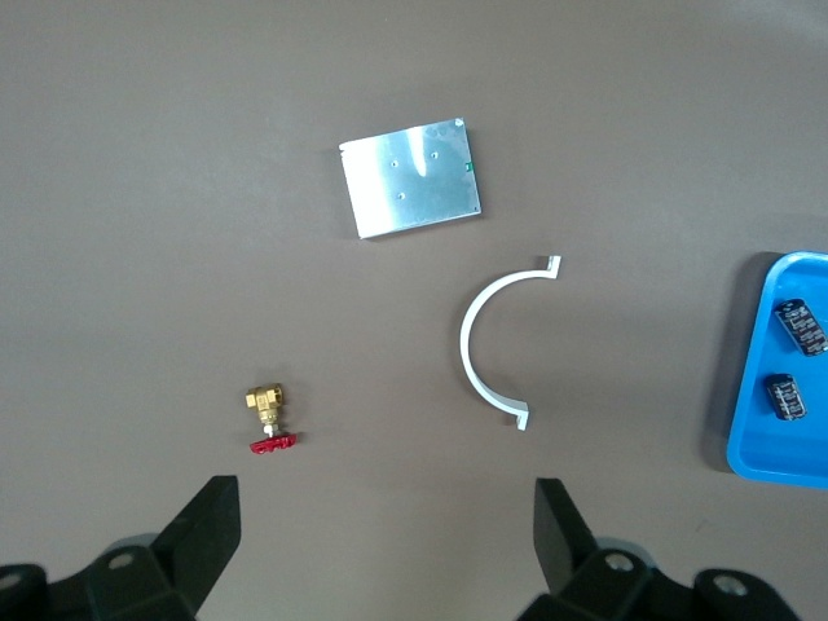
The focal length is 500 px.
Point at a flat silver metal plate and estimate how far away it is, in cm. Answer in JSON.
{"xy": [412, 184], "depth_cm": 51.8}
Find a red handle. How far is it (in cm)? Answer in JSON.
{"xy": [273, 444], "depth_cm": 57.0}
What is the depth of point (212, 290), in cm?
57.4
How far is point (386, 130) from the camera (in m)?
0.548
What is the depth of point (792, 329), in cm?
54.9
